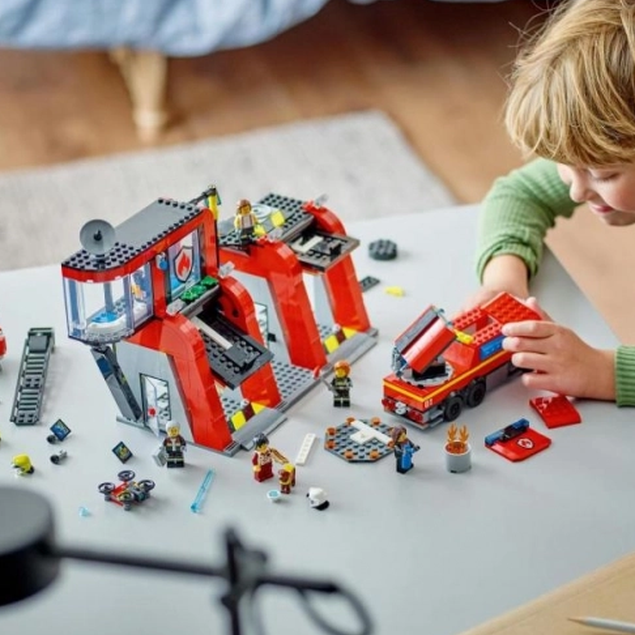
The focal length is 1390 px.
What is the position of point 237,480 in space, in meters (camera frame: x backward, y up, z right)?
(-1.18, -0.14, -0.07)

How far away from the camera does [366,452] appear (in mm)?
1202

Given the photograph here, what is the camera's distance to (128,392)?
1.24 meters

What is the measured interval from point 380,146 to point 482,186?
0.27 meters

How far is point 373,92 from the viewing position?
3.17 m

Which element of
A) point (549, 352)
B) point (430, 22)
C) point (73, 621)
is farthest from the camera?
point (430, 22)

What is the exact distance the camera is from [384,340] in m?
1.37

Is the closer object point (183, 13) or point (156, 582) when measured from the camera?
point (156, 582)

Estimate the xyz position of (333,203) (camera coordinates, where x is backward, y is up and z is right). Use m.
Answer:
(-2.76, 0.23, 0.03)

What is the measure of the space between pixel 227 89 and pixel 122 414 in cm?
205

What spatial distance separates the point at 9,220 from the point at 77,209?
131 millimetres

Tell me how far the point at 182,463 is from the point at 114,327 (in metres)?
0.13

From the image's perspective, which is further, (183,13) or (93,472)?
(183,13)

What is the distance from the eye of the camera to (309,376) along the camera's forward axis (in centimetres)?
132

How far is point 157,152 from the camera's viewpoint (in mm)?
2953

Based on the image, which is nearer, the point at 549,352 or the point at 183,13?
the point at 549,352

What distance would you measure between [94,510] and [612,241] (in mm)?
1668

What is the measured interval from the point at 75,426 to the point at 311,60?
2185mm

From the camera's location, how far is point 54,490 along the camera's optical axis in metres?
1.18

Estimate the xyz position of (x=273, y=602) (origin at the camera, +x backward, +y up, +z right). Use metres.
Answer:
(-1.04, -0.21, -0.03)

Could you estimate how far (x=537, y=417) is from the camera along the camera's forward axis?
125 cm

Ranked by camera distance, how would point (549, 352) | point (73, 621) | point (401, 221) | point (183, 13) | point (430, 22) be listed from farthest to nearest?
1. point (430, 22)
2. point (183, 13)
3. point (401, 221)
4. point (549, 352)
5. point (73, 621)

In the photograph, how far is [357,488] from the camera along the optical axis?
116cm
